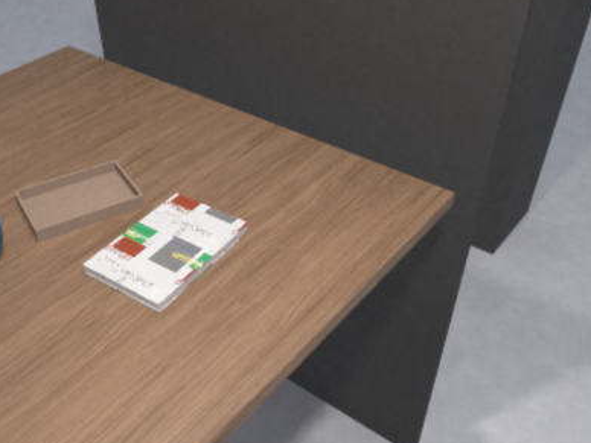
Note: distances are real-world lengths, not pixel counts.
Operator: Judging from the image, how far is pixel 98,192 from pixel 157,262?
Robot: 9.1 inches
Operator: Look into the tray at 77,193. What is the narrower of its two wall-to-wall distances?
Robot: 4.6 inches
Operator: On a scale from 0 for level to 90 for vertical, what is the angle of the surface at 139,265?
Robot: 0°
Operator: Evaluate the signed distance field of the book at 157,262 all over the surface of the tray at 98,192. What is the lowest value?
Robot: 1.4 inches
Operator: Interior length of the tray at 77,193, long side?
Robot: 6.8 inches
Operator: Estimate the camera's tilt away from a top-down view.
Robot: 52°
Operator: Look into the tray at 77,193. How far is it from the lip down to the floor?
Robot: 0.8 inches
